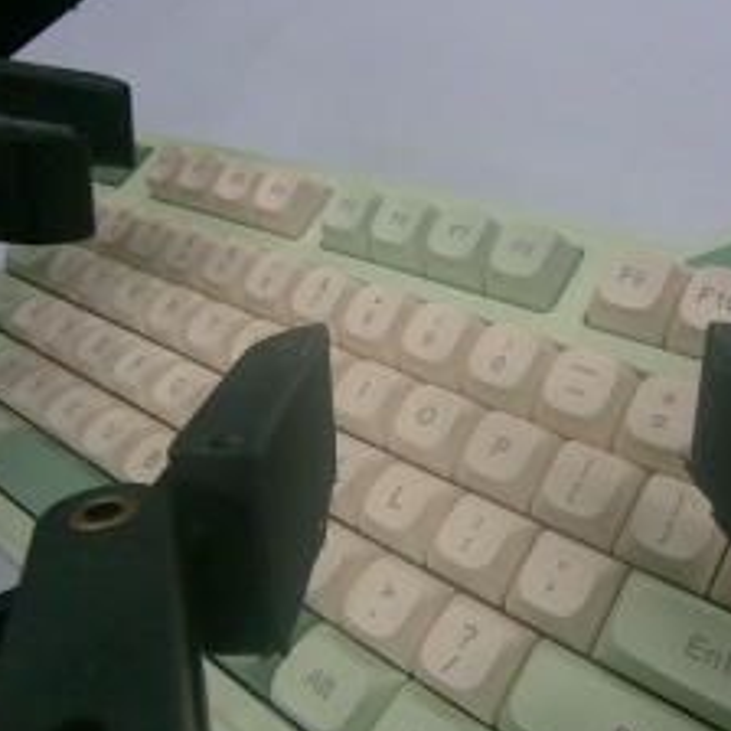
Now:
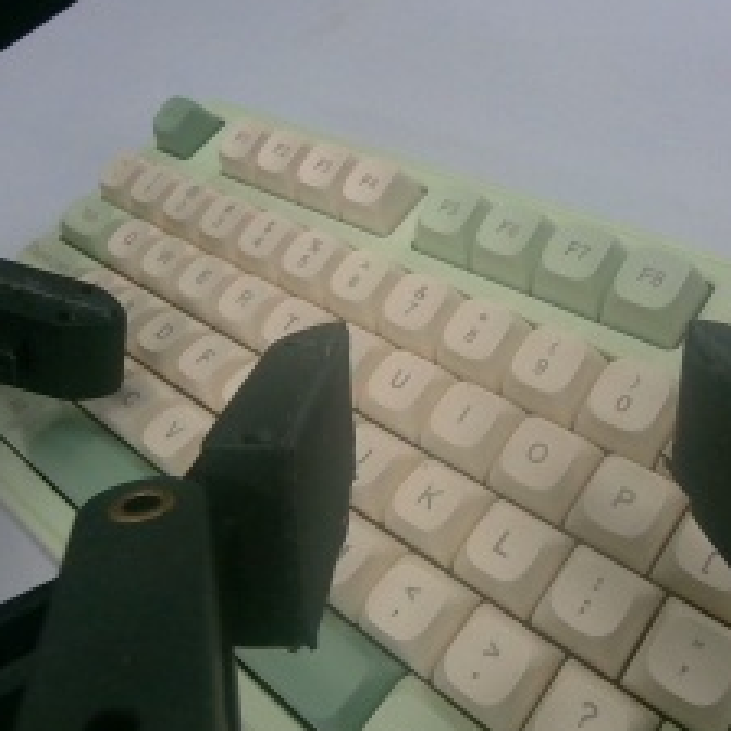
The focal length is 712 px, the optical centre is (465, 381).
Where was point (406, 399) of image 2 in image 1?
hidden
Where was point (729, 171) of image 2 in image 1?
[620, 149]
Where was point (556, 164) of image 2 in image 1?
[464, 159]
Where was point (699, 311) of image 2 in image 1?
[573, 279]
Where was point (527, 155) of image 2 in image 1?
[438, 152]
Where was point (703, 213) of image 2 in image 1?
[597, 190]
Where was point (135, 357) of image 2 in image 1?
[77, 371]
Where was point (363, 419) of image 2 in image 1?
hidden
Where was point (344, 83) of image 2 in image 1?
[271, 102]
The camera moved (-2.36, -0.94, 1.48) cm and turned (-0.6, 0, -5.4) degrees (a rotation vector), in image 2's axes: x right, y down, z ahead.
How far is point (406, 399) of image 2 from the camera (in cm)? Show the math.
Match in image 1: hidden, so can't triangulate
Depth by eye ≈ 15.7 cm
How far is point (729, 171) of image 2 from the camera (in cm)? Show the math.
Match in image 1: (620, 149)
Lens distortion: small
With the camera's turn undone = (620, 149) rotated by (0.6, 0, 5.4) degrees = (642, 156)
Parallax in x = 642 - 729 = -87 px
Pixels from centre = 642 - 465 = 177 px
Depth = (focal length × move right - pixels from centre × move ahead) / parallax = (712 × (-2.36) - 177 × 1.48) / (-87) = (-1680.32 - 261.96) / (-87) = -1942.28 / (-87) = 22.3 cm
